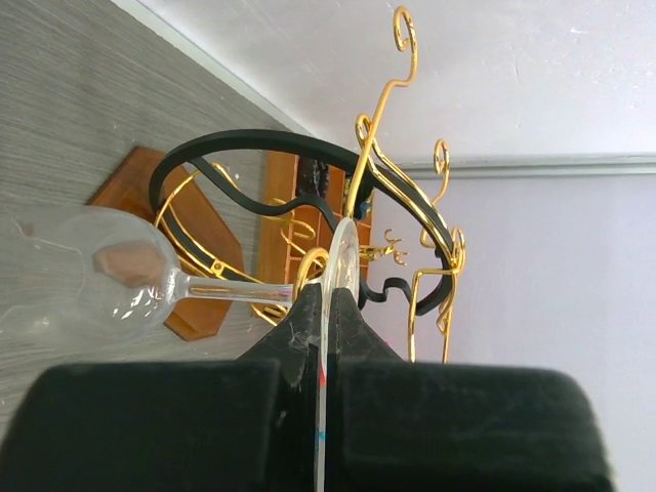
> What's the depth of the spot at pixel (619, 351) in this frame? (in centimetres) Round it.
In camera coordinates, the spot at pixel (619, 351) has a depth of 71 centimeters.
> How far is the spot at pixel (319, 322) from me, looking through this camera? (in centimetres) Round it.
In camera coordinates, the spot at pixel (319, 322) has a depth of 11 centimeters.
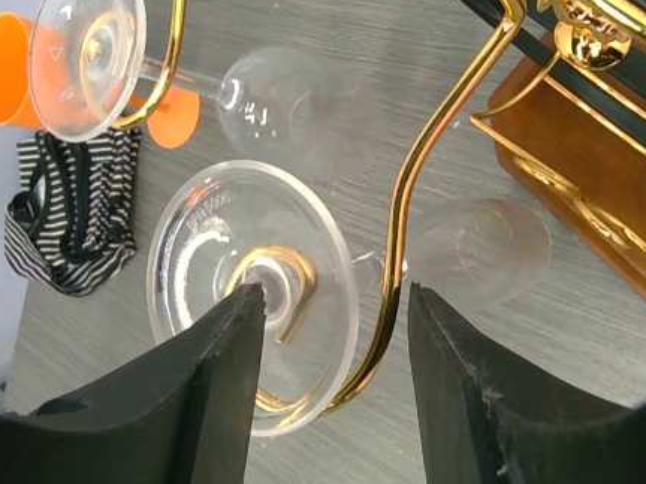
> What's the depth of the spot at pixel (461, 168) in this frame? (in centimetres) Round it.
In camera coordinates, the spot at pixel (461, 168) has a depth of 41 centimeters.
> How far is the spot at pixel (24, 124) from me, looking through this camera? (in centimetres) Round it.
In camera coordinates, the spot at pixel (24, 124) has a depth of 45 centimeters.
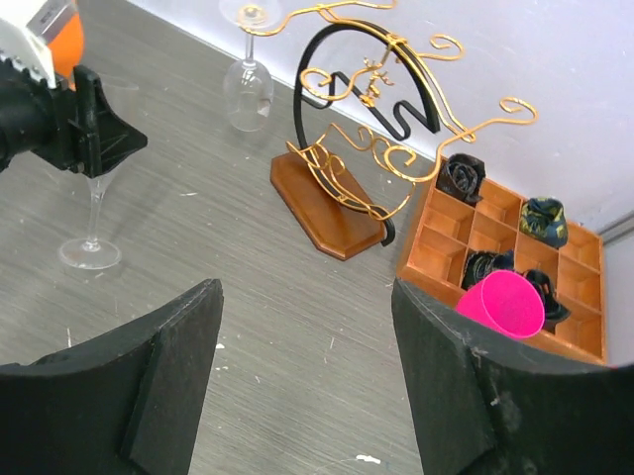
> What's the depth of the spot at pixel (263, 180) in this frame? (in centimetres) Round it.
In camera coordinates, the spot at pixel (263, 180) has a depth of 65 centimeters.
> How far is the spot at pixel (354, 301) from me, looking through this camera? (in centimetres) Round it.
In camera coordinates, the spot at pixel (354, 301) has a depth of 59 centimeters.
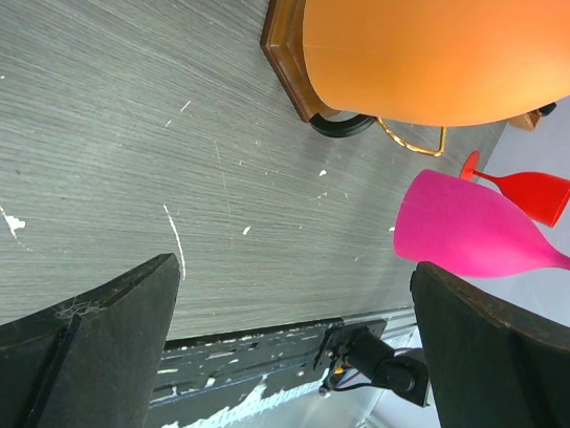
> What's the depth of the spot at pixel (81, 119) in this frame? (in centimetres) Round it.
In camera coordinates, the spot at pixel (81, 119) has a depth of 25 centimeters.
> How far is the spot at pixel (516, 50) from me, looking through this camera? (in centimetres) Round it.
In camera coordinates, the spot at pixel (516, 50) has a depth of 14 centimeters.
